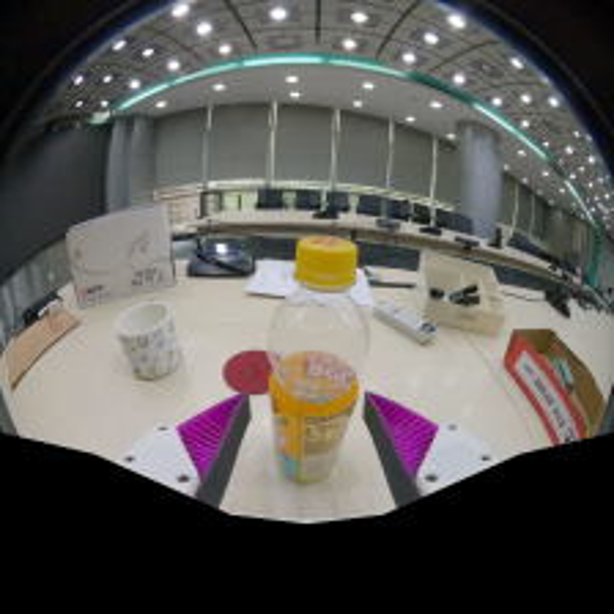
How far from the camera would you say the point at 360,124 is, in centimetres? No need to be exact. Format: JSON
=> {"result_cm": 414}
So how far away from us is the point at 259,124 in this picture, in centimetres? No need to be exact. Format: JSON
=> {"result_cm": 391}
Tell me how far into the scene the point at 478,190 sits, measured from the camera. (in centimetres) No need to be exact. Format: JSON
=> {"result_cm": 303}
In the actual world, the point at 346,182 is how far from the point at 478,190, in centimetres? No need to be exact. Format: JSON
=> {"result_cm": 288}
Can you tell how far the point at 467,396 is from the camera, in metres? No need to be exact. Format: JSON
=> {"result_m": 0.28}
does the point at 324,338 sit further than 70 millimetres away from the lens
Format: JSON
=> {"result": true}
